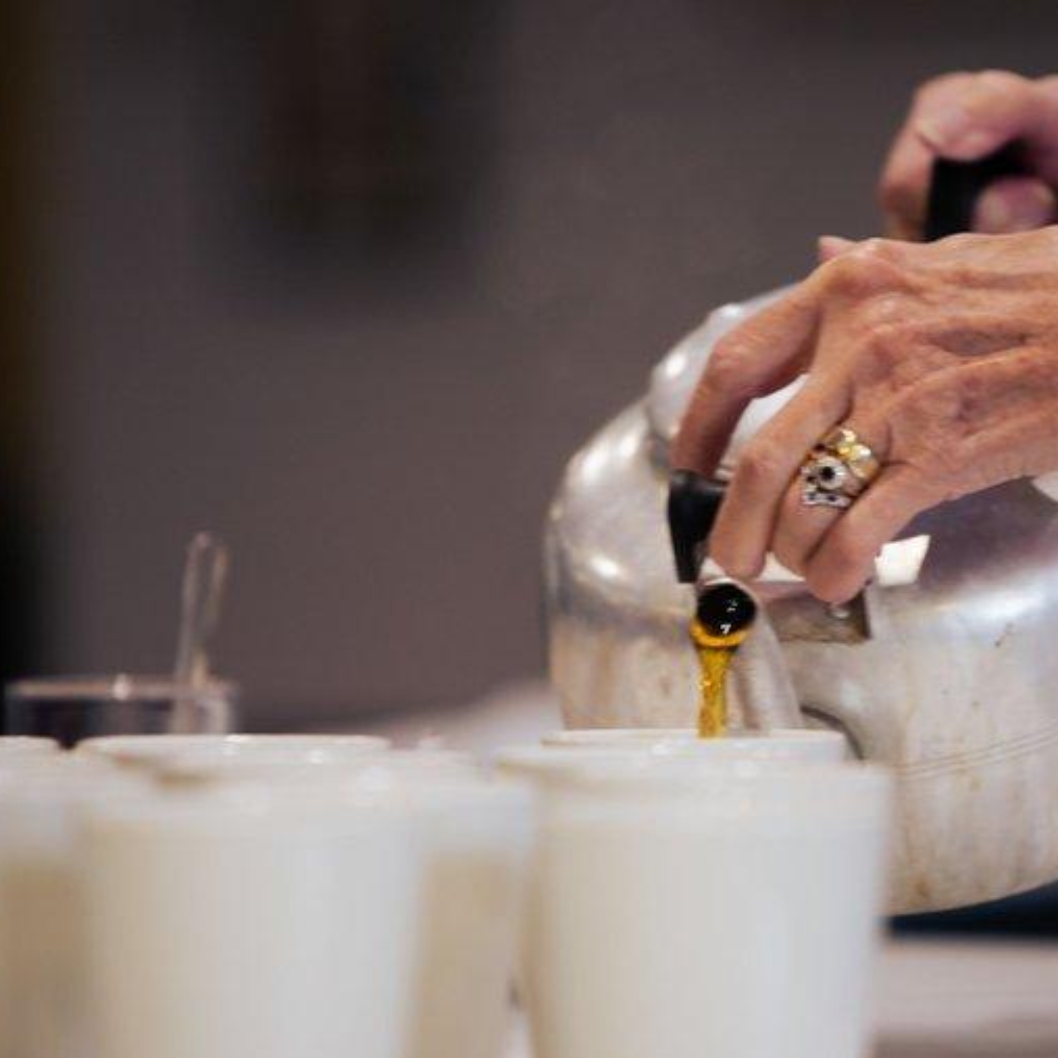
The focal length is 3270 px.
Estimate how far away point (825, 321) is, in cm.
110.1
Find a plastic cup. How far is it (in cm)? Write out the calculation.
Location: (234, 752)
Endpoints: (76, 752), (388, 748)
Apparent size = √((388 - 76)² + (752 - 748)²) = 312 px
Actual size ≈ 8.7 cm
Distance = focal length × actual size / apparent size = 3270 × 8.7 / 312 = 91.2 cm
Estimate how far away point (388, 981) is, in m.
0.830
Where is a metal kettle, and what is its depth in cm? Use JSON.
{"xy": [931, 652], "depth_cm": 109.0}
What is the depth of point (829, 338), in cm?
109.7
